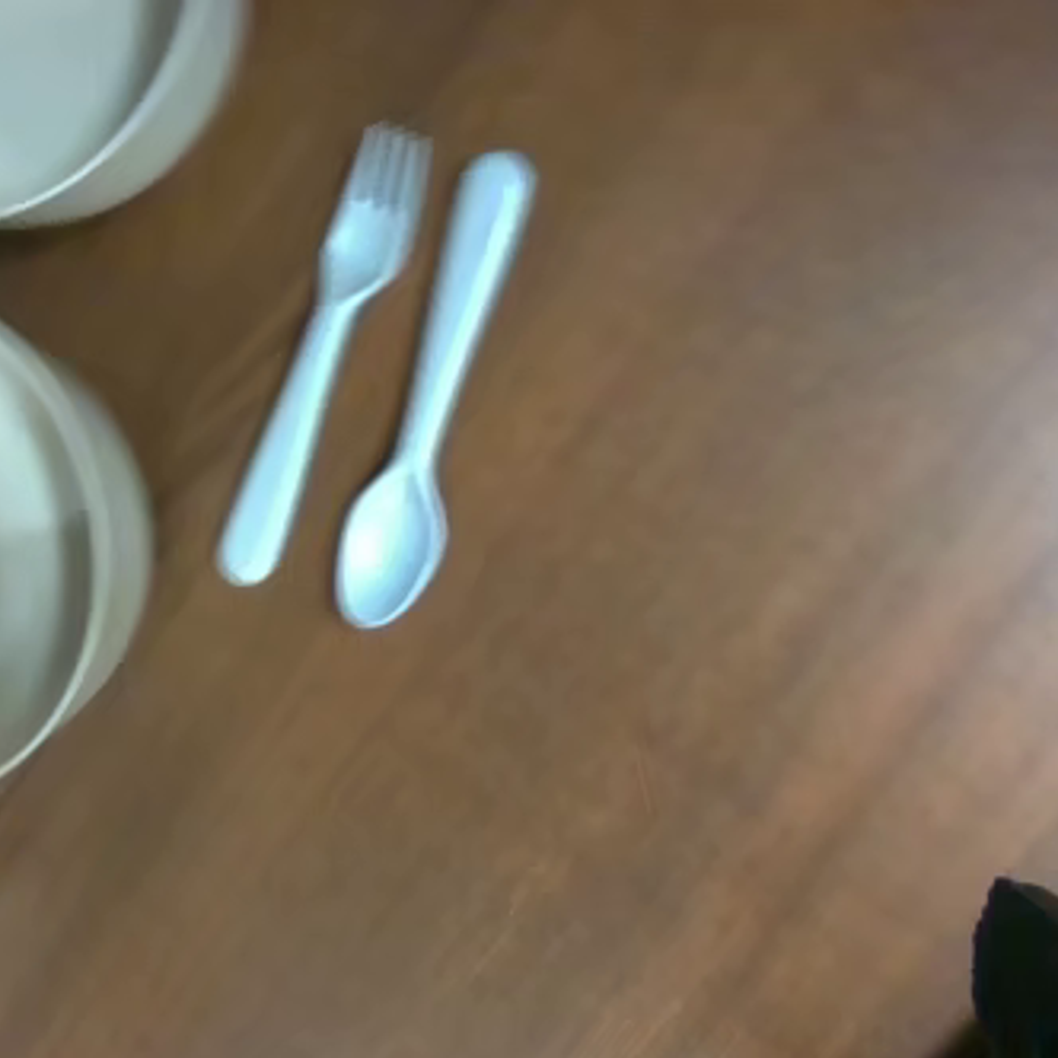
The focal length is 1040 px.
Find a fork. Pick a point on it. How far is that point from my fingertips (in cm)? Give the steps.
Where the fingertips would meet: at (422, 949), depth ≈ 9.5 cm
Fork: at (364, 250), depth ≈ 35.0 cm
Forward = object depth - fingertip depth = 35.0 - 9.5 = 25.5 cm
Right of the fingertips ≈ -2.0 cm
Down from the fingertips ≈ -14.3 cm
Distance = sqrt(forward^2 + right^2 + down^2) = sqrt(25.5^2 + (-2.0)^2 + (-14.3)^2) = 29.3 cm
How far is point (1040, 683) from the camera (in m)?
0.32
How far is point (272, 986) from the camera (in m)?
0.39
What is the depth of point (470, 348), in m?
0.34
